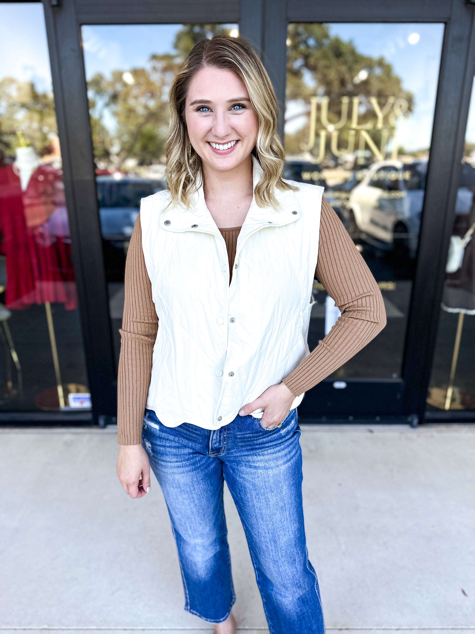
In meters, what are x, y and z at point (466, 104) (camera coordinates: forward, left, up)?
(2.41, -1.22, 1.13)

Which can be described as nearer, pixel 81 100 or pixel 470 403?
pixel 81 100

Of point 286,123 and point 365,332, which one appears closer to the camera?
point 365,332

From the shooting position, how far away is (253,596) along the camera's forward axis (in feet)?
5.95

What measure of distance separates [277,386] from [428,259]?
1861 mm

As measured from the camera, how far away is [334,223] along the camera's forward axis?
1.17 meters

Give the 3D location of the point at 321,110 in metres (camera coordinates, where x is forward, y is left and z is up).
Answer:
(2.72, -0.50, 1.24)

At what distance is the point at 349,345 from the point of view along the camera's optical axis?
3.85 ft

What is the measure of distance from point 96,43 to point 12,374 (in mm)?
2210

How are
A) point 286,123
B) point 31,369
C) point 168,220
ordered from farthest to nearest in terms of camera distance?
point 31,369
point 286,123
point 168,220

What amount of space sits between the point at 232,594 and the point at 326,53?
271cm

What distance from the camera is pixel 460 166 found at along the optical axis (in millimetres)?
2514

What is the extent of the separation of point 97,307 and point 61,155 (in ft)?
2.90

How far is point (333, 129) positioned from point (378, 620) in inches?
97.4

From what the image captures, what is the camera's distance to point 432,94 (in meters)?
2.54

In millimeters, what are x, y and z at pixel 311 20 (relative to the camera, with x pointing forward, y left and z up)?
(2312, -379, 1509)

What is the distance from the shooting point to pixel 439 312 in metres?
2.74

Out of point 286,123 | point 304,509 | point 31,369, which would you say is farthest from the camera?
point 31,369

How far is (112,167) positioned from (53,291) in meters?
1.17

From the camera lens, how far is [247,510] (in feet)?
4.18

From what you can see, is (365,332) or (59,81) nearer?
(365,332)

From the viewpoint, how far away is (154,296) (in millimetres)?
1217

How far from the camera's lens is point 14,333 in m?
3.18
